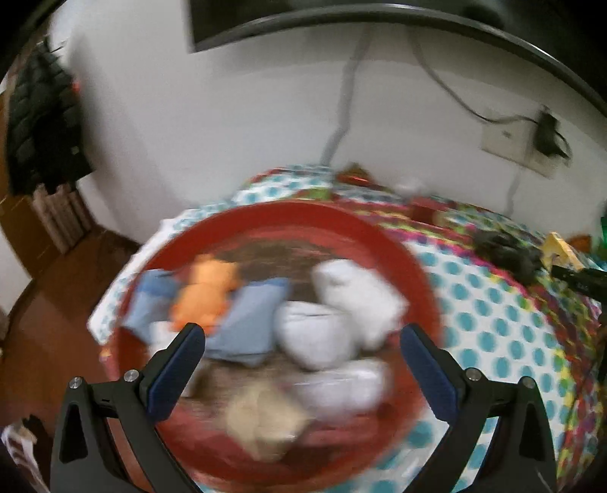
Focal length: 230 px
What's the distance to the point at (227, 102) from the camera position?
about 16.6 in
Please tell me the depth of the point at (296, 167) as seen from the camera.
about 16.9 in
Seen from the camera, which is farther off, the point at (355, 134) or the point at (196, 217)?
the point at (196, 217)
